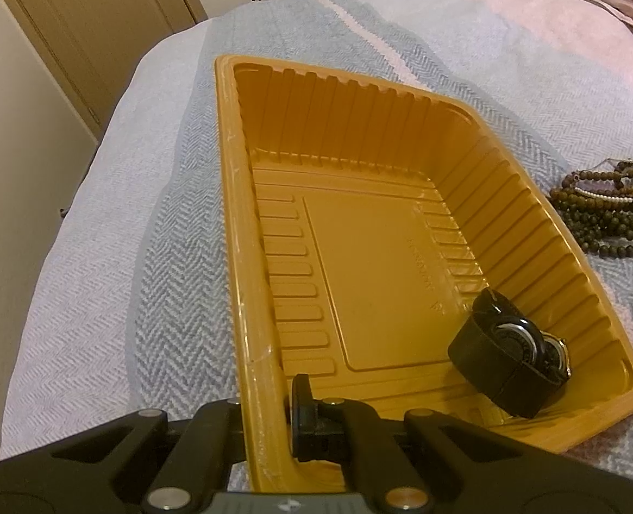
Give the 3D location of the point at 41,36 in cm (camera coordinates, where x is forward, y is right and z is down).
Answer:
(159.3, -146.6, -125.1)

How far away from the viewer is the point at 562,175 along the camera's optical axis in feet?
0.976

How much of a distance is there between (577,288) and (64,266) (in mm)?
454

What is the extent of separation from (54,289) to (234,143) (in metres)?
0.298

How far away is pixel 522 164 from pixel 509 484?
319 mm

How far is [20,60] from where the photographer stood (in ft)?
4.877

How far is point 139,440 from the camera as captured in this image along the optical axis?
0.232 feet

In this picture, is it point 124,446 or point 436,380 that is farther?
point 436,380

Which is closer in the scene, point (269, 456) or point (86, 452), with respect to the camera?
point (86, 452)

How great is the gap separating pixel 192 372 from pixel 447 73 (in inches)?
17.98

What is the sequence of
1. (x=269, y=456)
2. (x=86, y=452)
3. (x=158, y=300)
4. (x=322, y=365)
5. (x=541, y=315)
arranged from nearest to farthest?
(x=86, y=452), (x=269, y=456), (x=322, y=365), (x=541, y=315), (x=158, y=300)

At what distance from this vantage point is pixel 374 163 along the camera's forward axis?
12.46 inches

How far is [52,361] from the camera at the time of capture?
289 millimetres

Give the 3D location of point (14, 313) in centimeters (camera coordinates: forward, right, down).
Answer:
(117.6, -110.3, 19.2)

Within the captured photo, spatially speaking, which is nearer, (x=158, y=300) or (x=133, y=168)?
(x=158, y=300)

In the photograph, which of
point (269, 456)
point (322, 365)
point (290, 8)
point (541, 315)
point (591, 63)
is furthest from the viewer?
point (290, 8)

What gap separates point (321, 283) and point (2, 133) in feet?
5.953

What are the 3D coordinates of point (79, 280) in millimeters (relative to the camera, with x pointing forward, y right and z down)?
(348, -230, 20)

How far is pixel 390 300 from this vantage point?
234 millimetres

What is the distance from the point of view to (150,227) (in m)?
0.373

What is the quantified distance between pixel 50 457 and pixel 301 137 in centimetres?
26.5

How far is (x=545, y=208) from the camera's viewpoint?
0.777 ft

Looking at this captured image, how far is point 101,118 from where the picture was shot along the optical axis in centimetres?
204.4
